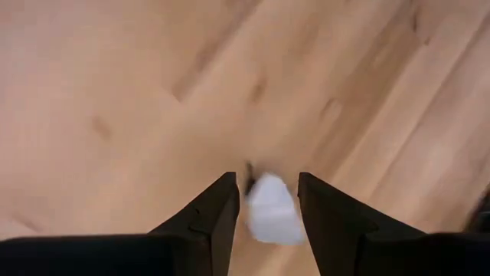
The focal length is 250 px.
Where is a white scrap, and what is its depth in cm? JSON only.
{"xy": [269, 207], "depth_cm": 21.7}
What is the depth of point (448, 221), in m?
0.303
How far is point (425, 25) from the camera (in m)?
0.282
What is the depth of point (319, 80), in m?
0.254
